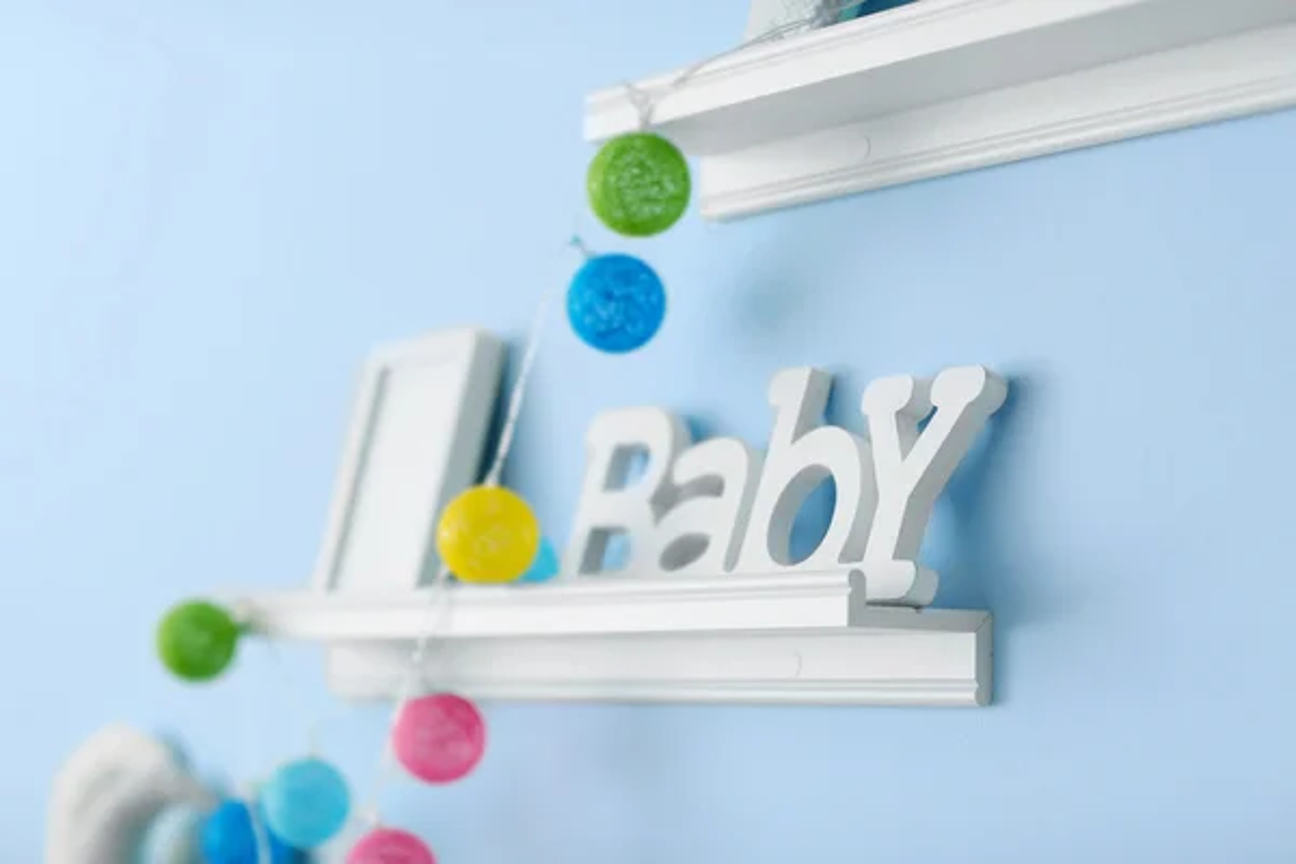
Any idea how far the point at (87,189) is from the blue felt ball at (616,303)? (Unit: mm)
The Euclidean distance from the point at (87,189) to the blue felt ball at (616,303) measures 765 millimeters.
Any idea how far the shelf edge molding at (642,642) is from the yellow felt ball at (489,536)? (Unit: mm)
The Euclidean distance from the shelf edge molding at (642,642) to the yellow felt ball at (489,536) measures 135 millimeters.
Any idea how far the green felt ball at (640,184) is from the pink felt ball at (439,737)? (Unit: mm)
The Euclidean distance from the green felt ball at (640,184) to the pink felt ball at (439,737) measures 381 millimeters.
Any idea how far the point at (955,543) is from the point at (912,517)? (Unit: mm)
The Euclidean distance from the point at (955,543) to the point at (912,517) measures 45 millimeters.
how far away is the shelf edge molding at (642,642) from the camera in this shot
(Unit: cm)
In this image, the depth of the shelf edge molding at (642,642) is roughly 180.9 centimeters.
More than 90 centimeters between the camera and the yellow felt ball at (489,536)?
yes
